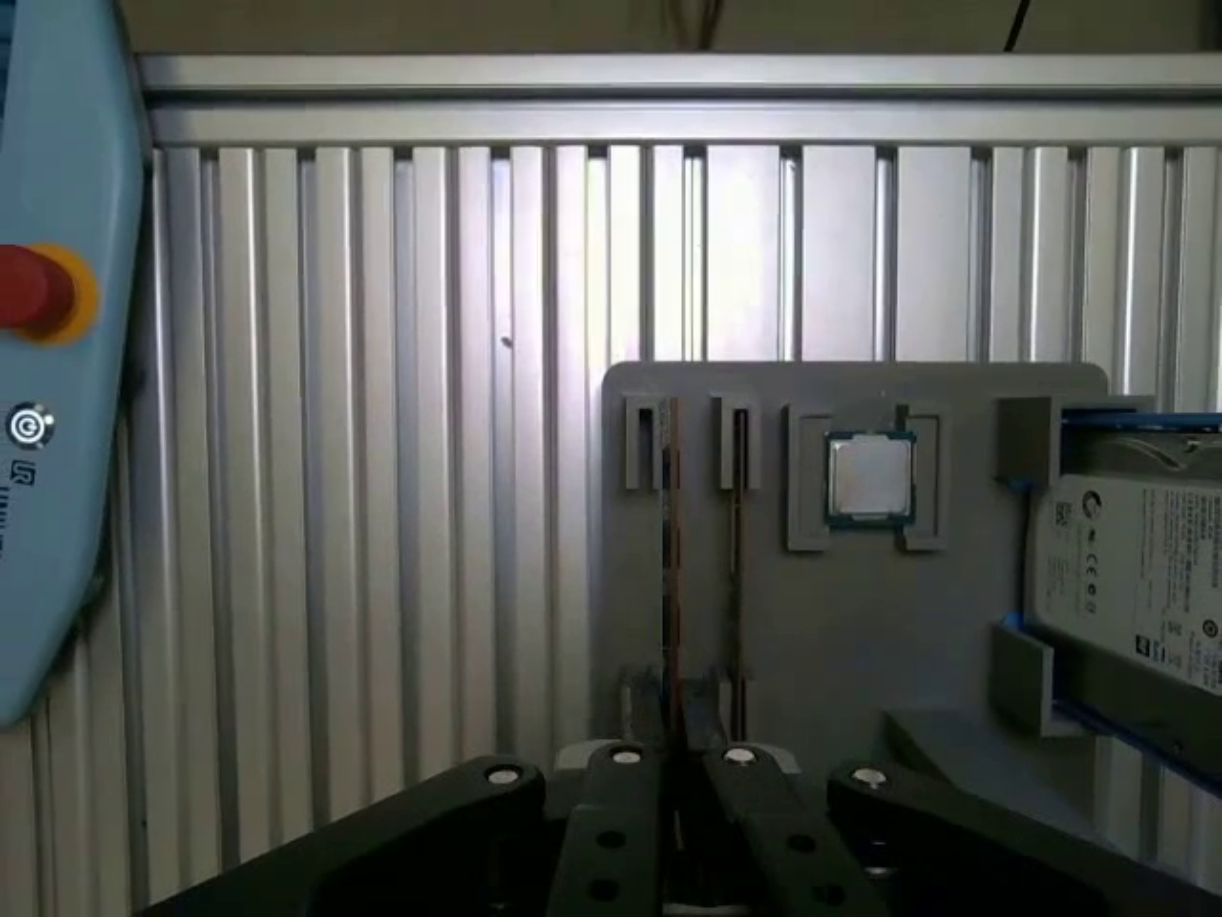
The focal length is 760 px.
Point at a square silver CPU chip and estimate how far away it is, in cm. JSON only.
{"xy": [867, 463], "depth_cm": 29.2}
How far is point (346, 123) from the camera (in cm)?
30.5
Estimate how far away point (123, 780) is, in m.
0.317
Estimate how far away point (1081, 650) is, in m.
0.267
